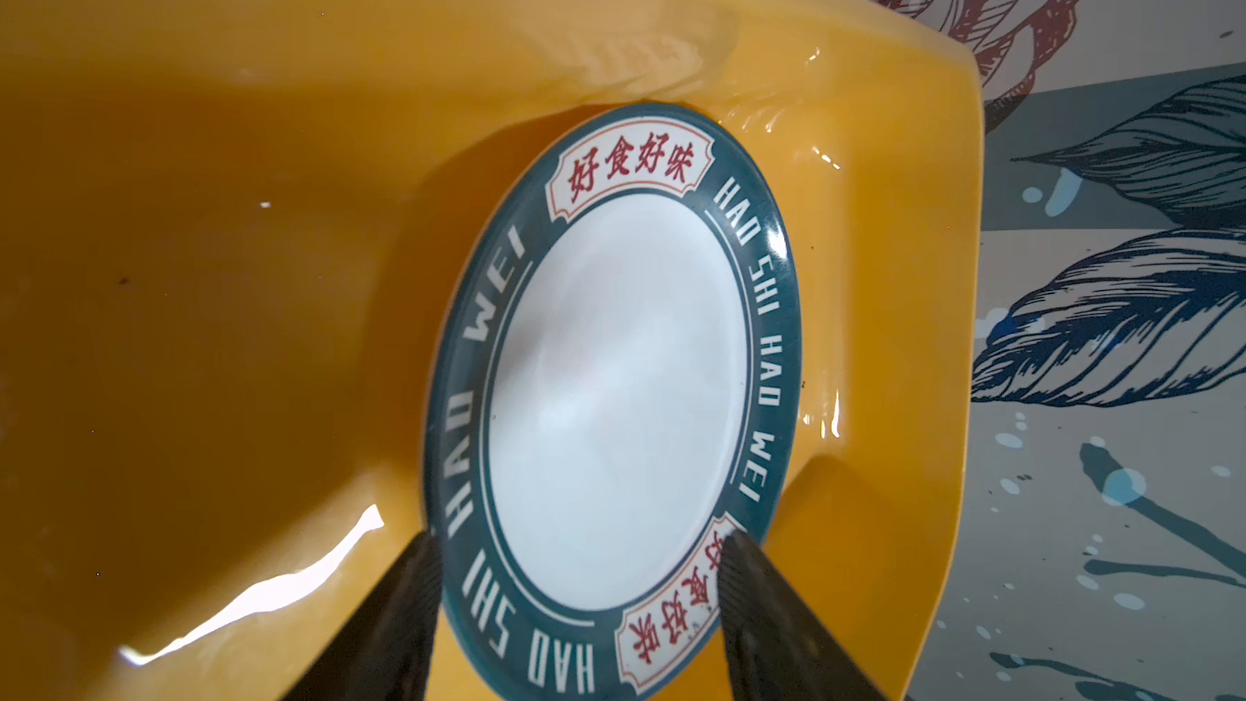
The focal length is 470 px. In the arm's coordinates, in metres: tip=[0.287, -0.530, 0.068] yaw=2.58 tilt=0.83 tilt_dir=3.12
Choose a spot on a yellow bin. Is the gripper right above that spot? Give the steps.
Yellow bin: pixel (125, 505)
Where the gripper would land: (482, 494)
Error right in the picture ≈ -0.063 m
Error up in the picture ≈ 0.014 m, after correcting for the viewing angle (in raw pixels, the point is below the landing spot)
Picture right, in the arm's axes = (cos(yaw), sin(yaw)) = (cos(2.58), sin(2.58)) = (-0.846, 0.533)
Picture up, in the arm's axes = (-sin(yaw), cos(yaw)) = (-0.533, -0.846)
Move = error right × picture right + error up × picture up = -0.063 × (-0.846, 0.533) + 0.014 × (-0.533, -0.846) = (0.046, -0.045) m
Goal = tip + move = (0.287, -0.530) + (0.046, -0.045) = (0.333, -0.575) m
Distance to move = √(0.046² + (-0.045)²) = 0.064 m
Lined up (within 0.02 m)? 0.064 ≥ 0.02, so no
